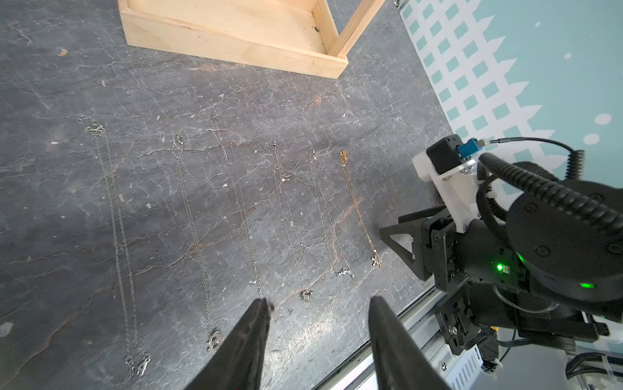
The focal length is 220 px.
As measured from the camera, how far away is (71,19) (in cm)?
22.0

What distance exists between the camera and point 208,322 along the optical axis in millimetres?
199

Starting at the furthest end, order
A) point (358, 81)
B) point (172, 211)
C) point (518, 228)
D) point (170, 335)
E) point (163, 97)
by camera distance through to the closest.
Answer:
point (358, 81) > point (163, 97) > point (172, 211) > point (170, 335) > point (518, 228)

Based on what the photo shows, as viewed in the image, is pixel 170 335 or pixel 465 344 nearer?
pixel 170 335

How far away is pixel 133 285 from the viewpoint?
0.182 metres

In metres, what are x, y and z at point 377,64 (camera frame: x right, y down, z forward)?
(0.145, -0.268, 0.498)

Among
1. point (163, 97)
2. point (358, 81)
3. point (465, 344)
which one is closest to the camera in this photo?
point (163, 97)

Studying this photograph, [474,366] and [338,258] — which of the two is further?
[474,366]

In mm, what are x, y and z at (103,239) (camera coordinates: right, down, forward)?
(-177, 39, 182)

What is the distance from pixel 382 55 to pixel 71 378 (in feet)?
2.151

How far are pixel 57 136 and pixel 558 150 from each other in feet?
2.724

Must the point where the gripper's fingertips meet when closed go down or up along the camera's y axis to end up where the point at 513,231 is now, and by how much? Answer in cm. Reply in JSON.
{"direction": "up", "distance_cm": 2.2}

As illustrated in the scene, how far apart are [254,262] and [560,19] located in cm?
75.0

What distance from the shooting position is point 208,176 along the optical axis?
0.784ft

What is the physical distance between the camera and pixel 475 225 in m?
0.227

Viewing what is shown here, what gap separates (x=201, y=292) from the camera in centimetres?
20.4

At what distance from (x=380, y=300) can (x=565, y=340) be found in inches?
14.97

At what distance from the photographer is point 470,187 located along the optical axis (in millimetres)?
228

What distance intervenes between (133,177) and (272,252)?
15.1 cm

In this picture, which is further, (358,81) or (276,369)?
(358,81)

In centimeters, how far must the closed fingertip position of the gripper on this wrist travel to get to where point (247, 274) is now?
15.4

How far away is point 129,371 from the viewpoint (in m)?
0.166

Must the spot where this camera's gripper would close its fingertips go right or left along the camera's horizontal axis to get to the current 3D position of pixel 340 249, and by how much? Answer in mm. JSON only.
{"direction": "right", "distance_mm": 36}

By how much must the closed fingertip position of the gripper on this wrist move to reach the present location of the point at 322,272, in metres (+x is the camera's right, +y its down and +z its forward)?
(0.010, 0.047, 0.176)

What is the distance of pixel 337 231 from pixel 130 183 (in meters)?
0.233

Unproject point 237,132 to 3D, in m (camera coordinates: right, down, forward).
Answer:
(-0.097, -0.067, 0.272)

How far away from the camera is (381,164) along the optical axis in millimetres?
394
